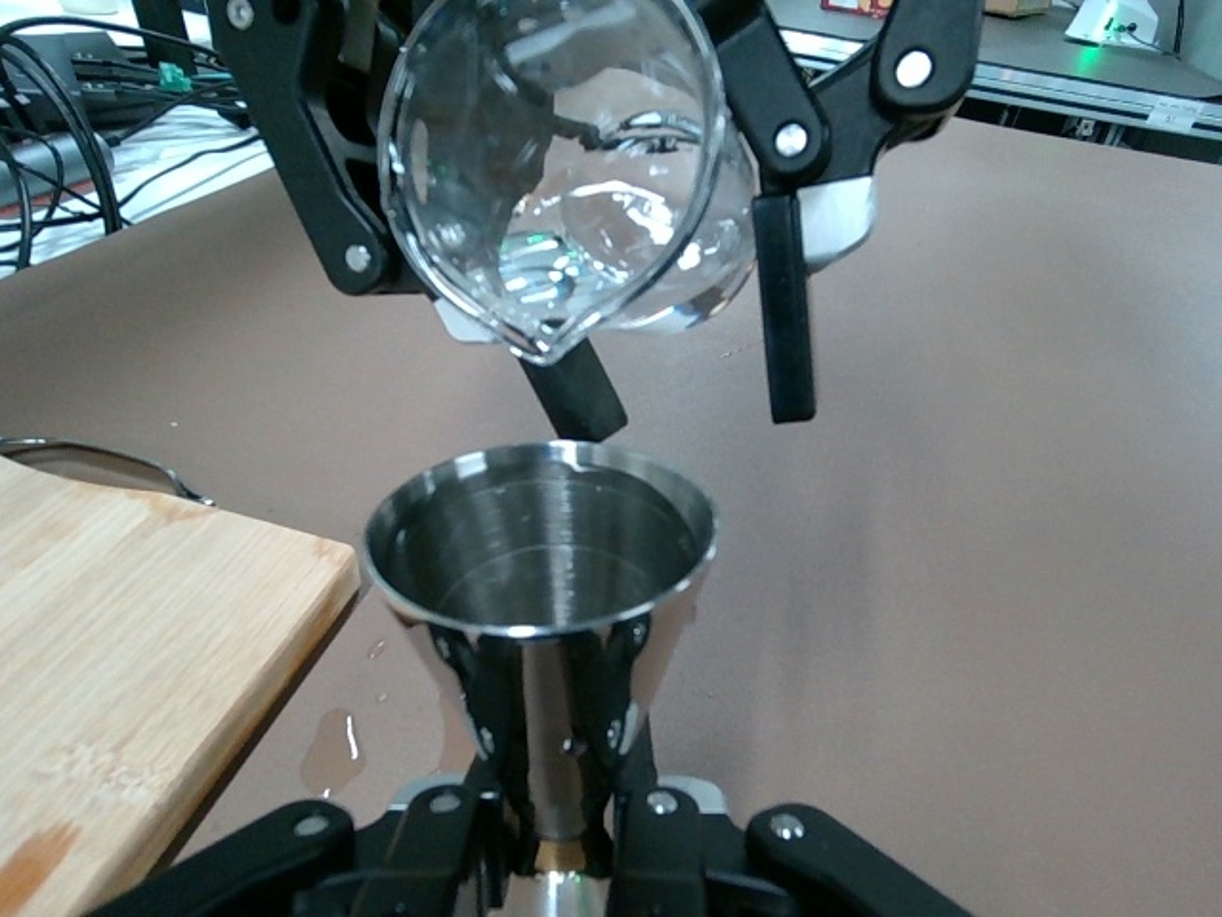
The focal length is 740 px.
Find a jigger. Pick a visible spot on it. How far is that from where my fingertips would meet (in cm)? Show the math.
Where the fingertips would meet: at (571, 745), depth ≈ 16.4 cm
Jigger: at (545, 564), depth ≈ 12.2 cm
Ahead = object depth - fingertip depth = 12.2 - 16.4 = -4.2 cm
Right of the fingertips ≈ -0.2 cm
Down from the fingertips ≈ -4.6 cm
Straight-line distance = √(ahead² + right² + down²) = √((-4.2)² + (-0.2)² + (-4.6)²) = 6.2 cm
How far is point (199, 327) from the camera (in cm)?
38.5
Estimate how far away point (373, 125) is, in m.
0.15
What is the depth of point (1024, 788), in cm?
22.9
